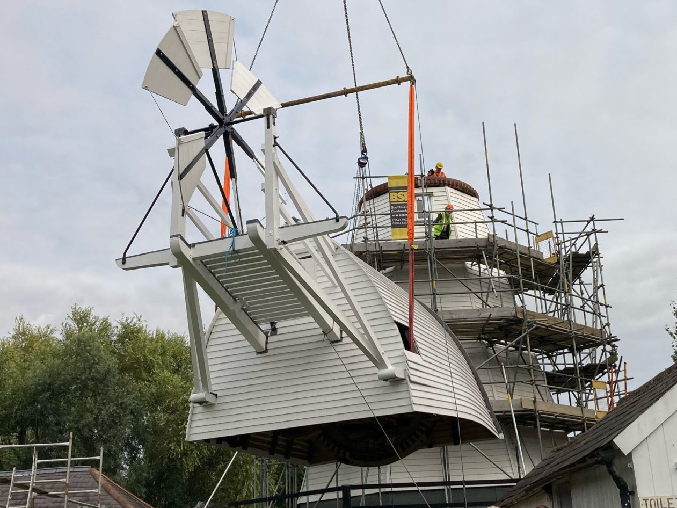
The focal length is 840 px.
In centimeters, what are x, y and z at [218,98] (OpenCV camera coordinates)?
(-190, -247, 1351)

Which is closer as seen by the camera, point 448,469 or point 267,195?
point 267,195

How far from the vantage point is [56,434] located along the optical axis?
35259 mm

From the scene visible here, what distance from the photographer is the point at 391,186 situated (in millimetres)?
24401

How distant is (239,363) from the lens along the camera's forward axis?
15.3 metres

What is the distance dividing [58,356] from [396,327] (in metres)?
26.5

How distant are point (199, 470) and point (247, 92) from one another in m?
25.9

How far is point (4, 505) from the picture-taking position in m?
22.4

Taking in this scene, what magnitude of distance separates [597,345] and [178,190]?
15203 millimetres

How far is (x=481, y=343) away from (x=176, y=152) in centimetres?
1202

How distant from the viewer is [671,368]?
387 inches

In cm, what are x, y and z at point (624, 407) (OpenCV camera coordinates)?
(338, 182, 977)

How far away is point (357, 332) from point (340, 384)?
1104 millimetres

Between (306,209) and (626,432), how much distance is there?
284 inches

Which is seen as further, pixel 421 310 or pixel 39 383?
pixel 39 383

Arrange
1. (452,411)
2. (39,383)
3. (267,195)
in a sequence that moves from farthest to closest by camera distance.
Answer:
1. (39,383)
2. (452,411)
3. (267,195)

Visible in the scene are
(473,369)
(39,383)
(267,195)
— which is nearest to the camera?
(267,195)

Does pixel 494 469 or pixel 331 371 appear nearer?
pixel 331 371

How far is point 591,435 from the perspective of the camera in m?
9.79

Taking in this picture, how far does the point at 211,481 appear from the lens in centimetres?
3616

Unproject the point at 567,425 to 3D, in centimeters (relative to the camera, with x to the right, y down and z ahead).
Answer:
(587, 441, 2134)

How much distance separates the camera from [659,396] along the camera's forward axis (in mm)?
7457

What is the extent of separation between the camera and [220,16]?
13449 millimetres
